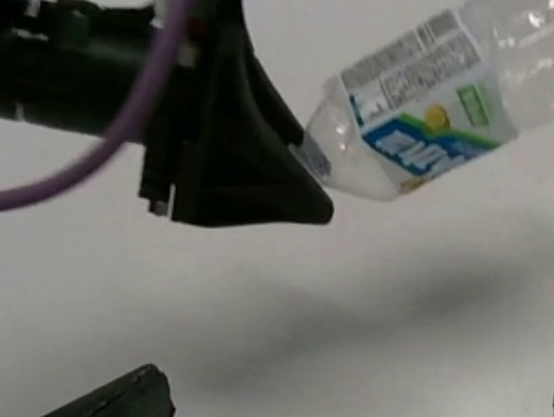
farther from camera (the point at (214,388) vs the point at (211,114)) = the point at (214,388)
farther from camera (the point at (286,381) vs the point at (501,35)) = the point at (286,381)
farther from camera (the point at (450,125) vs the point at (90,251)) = the point at (90,251)
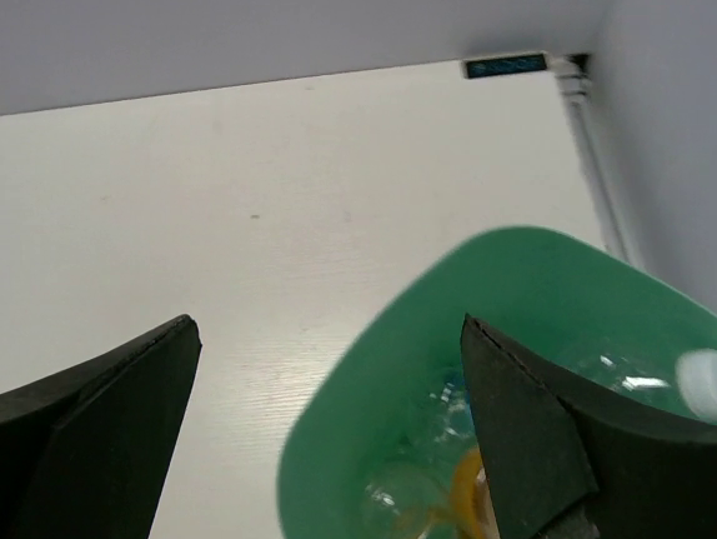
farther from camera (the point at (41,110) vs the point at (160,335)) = the point at (41,110)
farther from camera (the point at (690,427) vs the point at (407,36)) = the point at (407,36)
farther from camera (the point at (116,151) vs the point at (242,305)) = the point at (116,151)
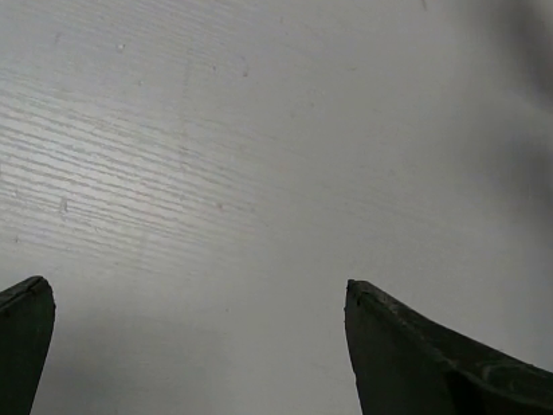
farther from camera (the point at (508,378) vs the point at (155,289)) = the point at (155,289)
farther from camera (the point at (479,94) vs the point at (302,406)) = the point at (479,94)
